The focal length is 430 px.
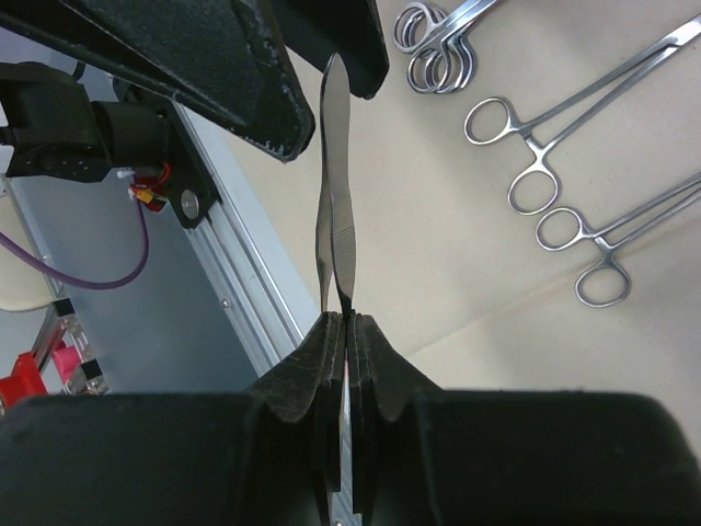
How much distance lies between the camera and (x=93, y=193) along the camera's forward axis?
584 millimetres

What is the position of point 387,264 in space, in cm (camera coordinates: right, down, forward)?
(2.7, 0.2, 30.4)

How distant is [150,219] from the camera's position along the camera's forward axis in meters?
0.505

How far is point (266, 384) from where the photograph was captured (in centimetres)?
8.2

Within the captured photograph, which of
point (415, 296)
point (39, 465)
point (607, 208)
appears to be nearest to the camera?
point (39, 465)

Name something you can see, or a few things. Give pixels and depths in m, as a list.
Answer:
- tweezers (333, 186): 0.121 m

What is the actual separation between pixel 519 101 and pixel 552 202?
56mm

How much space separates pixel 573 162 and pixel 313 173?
0.587ft

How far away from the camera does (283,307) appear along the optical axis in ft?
1.273

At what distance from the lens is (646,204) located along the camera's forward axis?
7.94 inches

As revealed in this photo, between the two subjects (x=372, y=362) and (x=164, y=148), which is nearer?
(x=372, y=362)

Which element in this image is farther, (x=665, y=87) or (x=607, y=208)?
(x=607, y=208)

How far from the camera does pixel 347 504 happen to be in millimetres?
394

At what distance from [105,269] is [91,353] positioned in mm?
212

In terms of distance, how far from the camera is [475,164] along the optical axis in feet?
0.819

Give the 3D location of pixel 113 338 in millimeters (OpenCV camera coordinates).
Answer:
(-360, 117, 656)

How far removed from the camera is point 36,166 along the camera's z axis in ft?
1.136

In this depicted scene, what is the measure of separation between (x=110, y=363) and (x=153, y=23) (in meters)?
0.732
